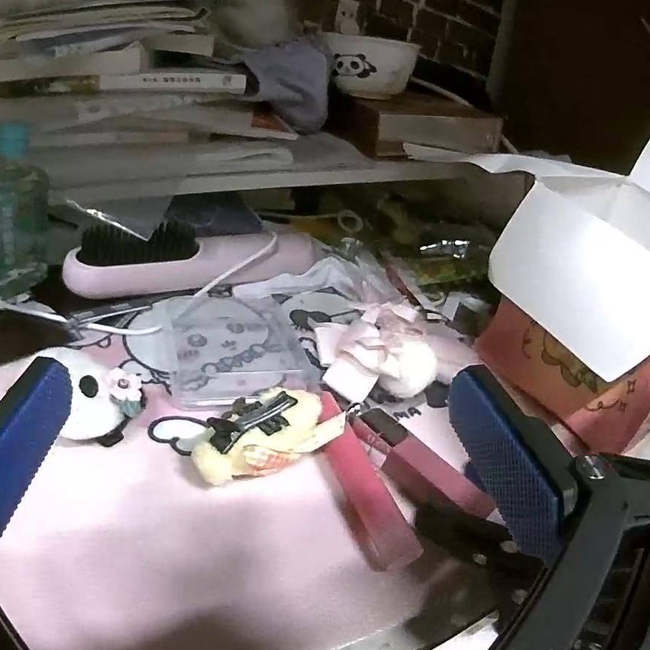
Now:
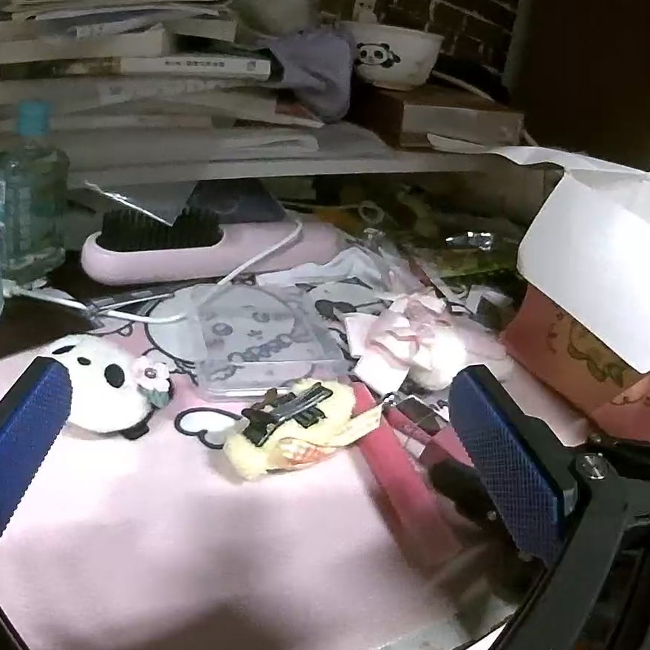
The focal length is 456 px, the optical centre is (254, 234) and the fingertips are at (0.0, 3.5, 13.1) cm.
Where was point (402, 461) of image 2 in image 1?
[366, 468]
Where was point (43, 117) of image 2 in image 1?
[23, 138]
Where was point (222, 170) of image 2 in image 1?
[198, 185]
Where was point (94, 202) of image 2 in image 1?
[75, 217]
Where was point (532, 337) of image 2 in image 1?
[507, 344]
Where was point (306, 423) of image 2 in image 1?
[269, 431]
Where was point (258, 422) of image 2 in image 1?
[223, 430]
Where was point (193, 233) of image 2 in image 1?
[170, 246]
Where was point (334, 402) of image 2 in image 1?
[299, 411]
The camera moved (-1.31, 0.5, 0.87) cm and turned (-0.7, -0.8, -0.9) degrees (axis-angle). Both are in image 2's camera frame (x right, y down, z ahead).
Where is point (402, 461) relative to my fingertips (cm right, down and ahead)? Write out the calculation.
Match in image 1: (366, 468)
Lens distortion: too large to triangulate
Depth ~ 17.3 cm
Right of the camera ~ 6.4 cm
Down from the camera ~ 9.8 cm
Offset = (right, down, depth) - fingertips = (6.4, 9.8, 17.3) - (0.0, 3.5, 13.1) = (6.4, 6.3, 4.2) cm
Is that point where the fingertips would close? no
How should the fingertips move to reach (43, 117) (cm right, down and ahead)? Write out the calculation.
Match in image 1: (23, 138)
Lens distortion: too large to triangulate
Depth ~ 23.8 cm
Right of the camera ~ -12.2 cm
Down from the camera ~ -6.8 cm
Offset = (right, down, depth) - fingertips = (-12.2, -6.8, 23.8) - (0.0, 3.5, 13.1) = (-12.2, -10.3, 10.7) cm
Is that point where the fingertips would close? no
